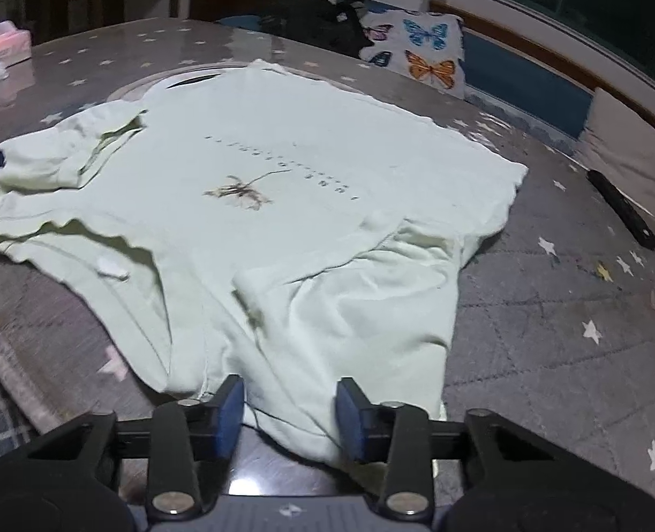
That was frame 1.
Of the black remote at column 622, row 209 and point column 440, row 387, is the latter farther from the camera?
No
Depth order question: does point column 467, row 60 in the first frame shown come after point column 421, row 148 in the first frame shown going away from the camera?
Yes
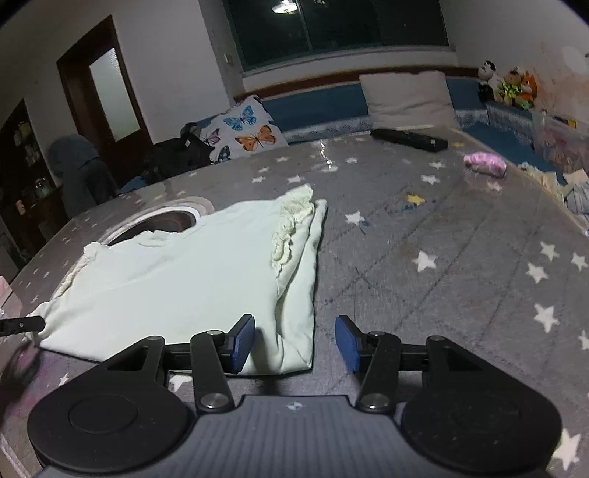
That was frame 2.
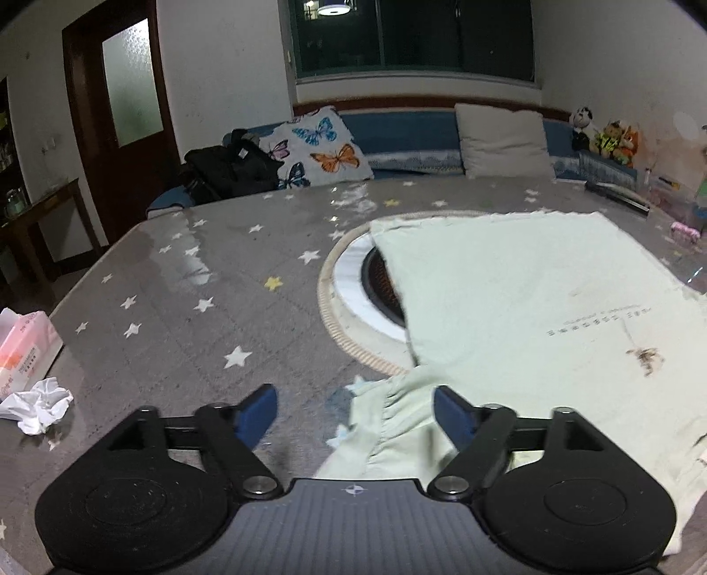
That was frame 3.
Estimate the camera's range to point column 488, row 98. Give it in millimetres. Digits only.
2127
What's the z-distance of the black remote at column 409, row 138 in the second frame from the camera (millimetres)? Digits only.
419
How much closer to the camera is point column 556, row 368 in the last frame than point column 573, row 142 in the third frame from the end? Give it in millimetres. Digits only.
1354
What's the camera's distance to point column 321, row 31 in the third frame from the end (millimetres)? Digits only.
1491
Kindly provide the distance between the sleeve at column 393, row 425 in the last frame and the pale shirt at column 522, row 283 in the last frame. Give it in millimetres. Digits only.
208
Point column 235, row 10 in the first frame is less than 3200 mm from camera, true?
Yes
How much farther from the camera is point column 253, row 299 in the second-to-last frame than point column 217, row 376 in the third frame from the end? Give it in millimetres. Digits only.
42
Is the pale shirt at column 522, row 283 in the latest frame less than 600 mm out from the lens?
Yes
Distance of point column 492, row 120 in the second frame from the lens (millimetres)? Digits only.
1334
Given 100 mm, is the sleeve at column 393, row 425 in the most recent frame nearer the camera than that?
No
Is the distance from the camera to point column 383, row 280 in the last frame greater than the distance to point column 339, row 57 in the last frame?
No
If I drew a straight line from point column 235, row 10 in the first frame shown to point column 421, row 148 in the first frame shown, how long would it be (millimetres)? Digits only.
2744
